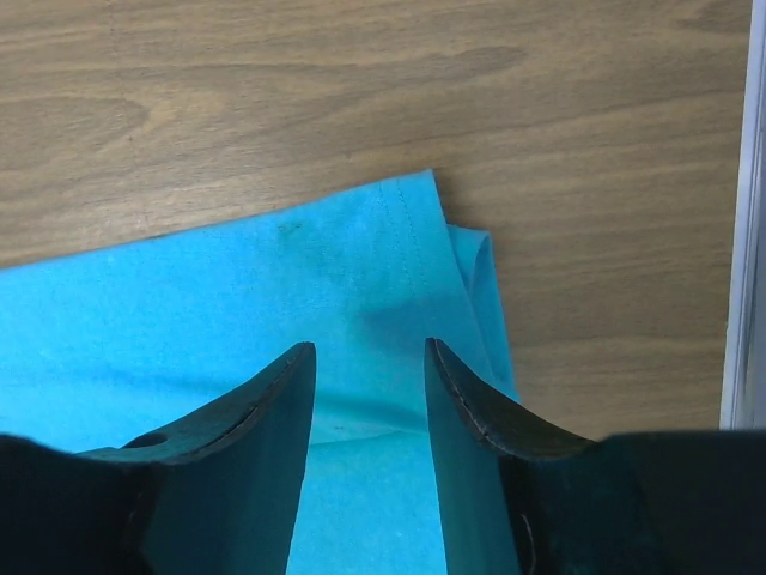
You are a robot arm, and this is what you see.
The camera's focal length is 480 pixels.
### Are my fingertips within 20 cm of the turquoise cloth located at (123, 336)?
yes

